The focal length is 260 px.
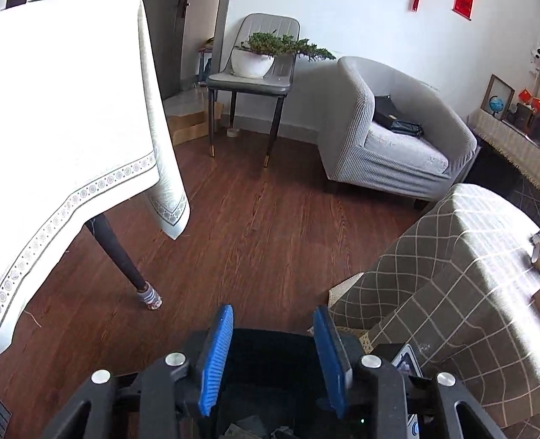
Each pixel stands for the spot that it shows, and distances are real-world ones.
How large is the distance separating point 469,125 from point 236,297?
1821 mm

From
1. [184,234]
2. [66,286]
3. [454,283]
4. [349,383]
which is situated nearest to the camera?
[349,383]

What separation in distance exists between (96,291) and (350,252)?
89.8 cm

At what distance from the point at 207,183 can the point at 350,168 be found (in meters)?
0.639

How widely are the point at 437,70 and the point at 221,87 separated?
1327 mm

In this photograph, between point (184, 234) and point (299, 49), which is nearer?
point (184, 234)

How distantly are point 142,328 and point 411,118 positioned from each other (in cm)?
157.3

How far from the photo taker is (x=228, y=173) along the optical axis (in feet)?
4.097

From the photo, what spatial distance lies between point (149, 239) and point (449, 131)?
143.5 centimetres

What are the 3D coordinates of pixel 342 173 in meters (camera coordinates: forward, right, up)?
(1.101, 0.315, 0.205)

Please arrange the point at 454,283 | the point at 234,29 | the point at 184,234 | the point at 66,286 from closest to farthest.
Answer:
the point at 454,283, the point at 66,286, the point at 184,234, the point at 234,29

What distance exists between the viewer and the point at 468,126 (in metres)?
1.328

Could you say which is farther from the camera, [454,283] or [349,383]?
[454,283]

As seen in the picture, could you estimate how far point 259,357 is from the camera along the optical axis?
43.5cm

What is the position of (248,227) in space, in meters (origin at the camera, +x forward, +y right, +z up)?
(0.971, -0.079, -0.030)

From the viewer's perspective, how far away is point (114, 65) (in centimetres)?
23.0

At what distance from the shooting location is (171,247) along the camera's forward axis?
840mm

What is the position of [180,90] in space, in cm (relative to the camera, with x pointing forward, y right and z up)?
(243.6, -95.4, 140.1)

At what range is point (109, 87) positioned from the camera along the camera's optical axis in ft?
0.779

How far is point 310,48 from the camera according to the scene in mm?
1147

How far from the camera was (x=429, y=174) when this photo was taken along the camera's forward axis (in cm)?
105.6

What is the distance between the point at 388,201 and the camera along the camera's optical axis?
1298mm

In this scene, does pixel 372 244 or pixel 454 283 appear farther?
pixel 372 244
